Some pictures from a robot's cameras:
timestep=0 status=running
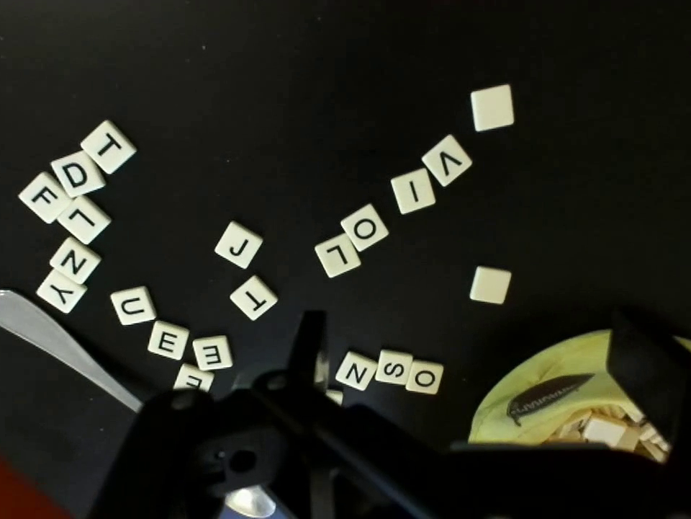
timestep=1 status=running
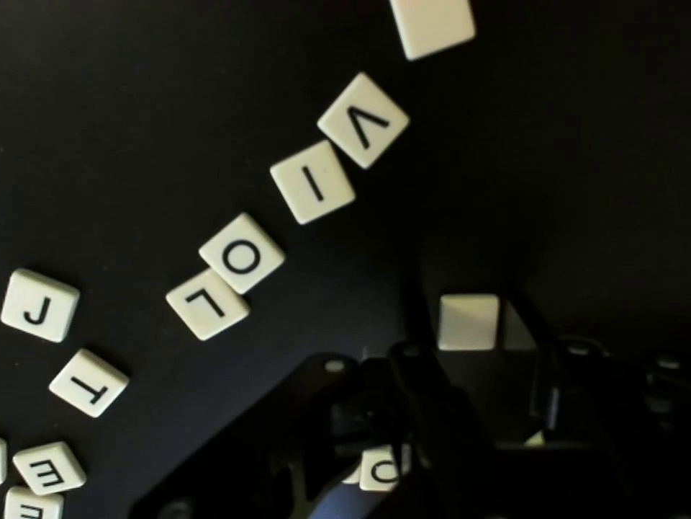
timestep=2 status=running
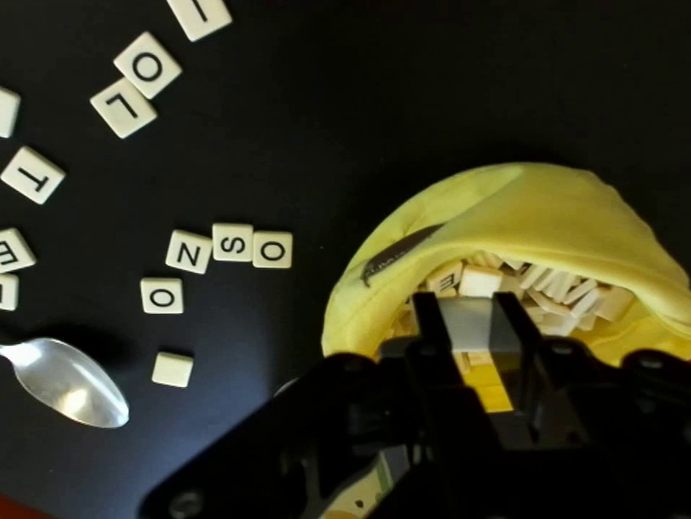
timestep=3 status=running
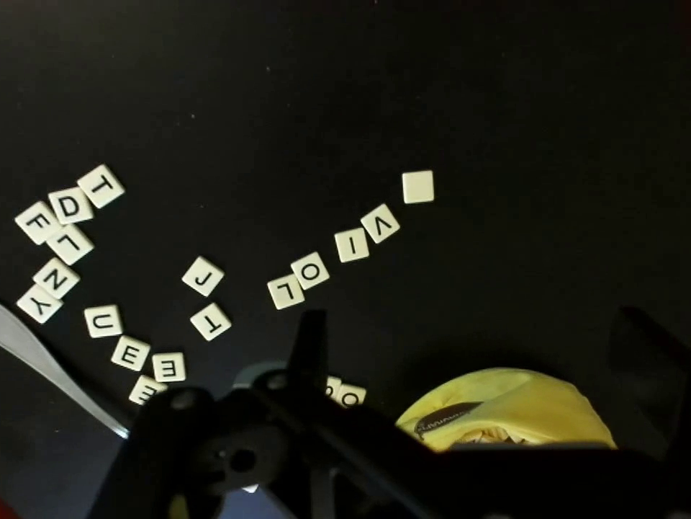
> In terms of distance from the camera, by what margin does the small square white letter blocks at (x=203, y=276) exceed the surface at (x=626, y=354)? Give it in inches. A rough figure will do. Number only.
7
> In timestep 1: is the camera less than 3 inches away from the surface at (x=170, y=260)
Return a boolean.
false
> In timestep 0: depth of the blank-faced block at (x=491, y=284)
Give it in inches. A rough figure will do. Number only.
11
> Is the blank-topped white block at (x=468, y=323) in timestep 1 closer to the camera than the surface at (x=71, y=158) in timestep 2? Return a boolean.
true
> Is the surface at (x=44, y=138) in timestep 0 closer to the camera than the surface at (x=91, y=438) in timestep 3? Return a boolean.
true
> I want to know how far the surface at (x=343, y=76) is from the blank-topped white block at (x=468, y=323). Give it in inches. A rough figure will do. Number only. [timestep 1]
3
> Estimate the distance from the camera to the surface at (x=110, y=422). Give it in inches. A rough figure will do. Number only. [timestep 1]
7
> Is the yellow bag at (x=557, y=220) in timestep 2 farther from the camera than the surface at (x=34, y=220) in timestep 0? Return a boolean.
false
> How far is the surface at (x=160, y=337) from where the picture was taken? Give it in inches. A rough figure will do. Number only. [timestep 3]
14
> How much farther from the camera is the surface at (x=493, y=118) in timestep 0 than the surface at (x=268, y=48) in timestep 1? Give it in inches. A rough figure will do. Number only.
5
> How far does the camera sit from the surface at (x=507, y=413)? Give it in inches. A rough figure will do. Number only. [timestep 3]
13
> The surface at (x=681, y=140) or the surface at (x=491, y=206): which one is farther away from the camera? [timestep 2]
surface at (x=681, y=140)
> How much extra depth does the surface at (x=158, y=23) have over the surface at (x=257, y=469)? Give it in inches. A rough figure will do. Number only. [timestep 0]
5
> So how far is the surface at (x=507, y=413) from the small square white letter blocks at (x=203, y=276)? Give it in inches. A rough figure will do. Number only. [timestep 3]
8
